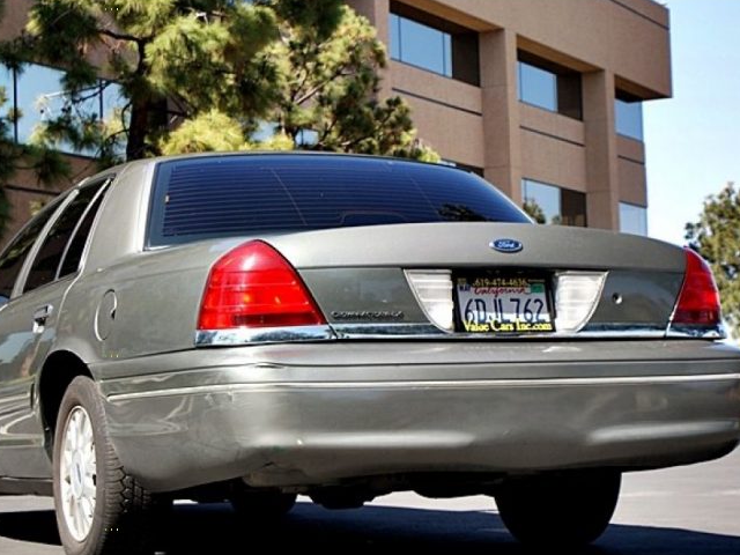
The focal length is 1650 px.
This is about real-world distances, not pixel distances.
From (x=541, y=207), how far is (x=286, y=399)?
44183 millimetres

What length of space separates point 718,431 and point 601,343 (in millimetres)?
578

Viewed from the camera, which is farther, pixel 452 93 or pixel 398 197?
pixel 452 93

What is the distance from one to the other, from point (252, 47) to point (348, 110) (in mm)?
4329

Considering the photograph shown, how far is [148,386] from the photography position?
5.97 meters

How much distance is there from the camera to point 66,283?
688 centimetres

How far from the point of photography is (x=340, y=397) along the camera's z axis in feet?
18.2

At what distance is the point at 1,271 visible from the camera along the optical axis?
8.36 m

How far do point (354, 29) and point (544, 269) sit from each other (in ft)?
77.7

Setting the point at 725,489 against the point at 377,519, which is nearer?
the point at 377,519

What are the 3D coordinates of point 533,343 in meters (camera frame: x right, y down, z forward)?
(0.58, 0.24, 5.88)

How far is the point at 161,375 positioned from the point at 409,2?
124 ft

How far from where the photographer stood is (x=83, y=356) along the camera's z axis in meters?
6.43

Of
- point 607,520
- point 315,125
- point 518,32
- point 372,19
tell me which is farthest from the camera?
point 518,32

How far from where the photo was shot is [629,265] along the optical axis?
6221 millimetres

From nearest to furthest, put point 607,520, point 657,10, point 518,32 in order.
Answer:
point 607,520 < point 518,32 < point 657,10

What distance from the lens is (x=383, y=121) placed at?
29.2 metres

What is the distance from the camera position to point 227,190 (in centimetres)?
665

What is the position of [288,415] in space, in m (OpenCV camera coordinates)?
(-0.27, 0.46, 5.51)

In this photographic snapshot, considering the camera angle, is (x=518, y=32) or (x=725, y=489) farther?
(x=518, y=32)

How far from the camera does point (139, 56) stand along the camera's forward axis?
25756mm

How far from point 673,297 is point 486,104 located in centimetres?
4073

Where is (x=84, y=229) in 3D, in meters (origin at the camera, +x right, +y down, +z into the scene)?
(-1.23, -0.21, 7.13)
